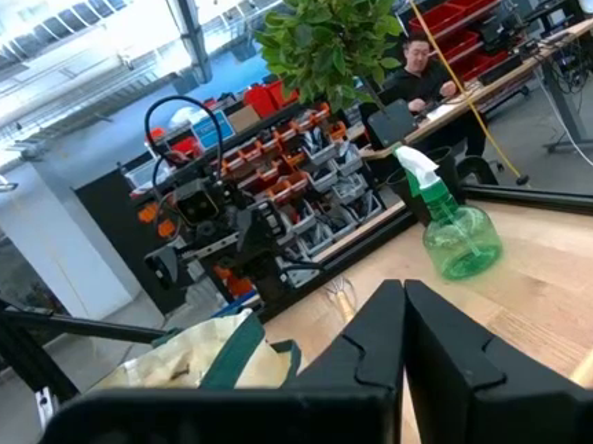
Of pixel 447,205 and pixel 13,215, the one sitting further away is pixel 13,215.
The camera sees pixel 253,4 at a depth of 4512mm.
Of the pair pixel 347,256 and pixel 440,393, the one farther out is pixel 347,256.
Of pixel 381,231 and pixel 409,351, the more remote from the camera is pixel 381,231.
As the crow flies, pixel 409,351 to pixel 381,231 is 722mm.
